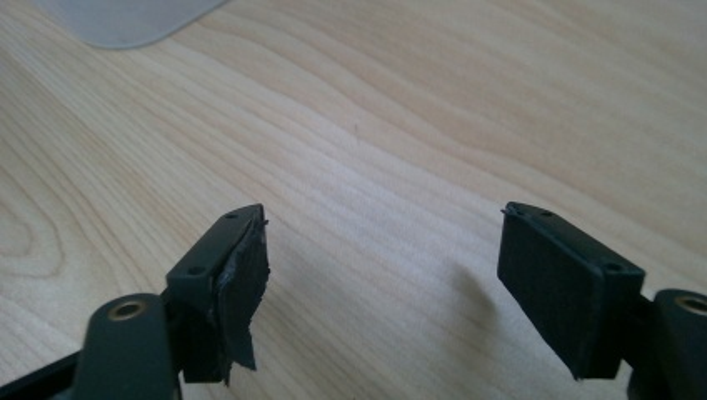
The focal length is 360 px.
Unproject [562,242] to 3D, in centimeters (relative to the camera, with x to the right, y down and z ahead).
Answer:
(4.2, 0.9, 7.3)

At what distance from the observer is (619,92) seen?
6.07 inches

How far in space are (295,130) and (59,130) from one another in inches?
3.67

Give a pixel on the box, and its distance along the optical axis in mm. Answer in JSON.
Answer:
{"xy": [124, 20], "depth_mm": 173}

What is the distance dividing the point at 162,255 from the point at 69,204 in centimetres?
4.2

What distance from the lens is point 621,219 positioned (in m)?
0.12

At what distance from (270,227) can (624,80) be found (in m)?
0.16

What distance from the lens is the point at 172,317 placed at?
63 millimetres

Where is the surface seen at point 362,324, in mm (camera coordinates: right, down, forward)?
(3, 37, 107)

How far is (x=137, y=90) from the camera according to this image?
15.2 centimetres

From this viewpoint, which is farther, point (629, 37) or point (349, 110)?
point (629, 37)

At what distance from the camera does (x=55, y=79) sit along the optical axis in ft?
0.51

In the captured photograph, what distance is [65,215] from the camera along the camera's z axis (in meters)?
0.12

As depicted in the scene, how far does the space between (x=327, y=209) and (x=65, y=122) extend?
113mm

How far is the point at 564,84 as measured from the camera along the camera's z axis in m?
0.16

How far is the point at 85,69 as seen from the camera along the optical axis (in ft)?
0.52

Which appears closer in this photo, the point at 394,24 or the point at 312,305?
the point at 312,305

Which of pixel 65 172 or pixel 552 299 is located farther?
pixel 65 172
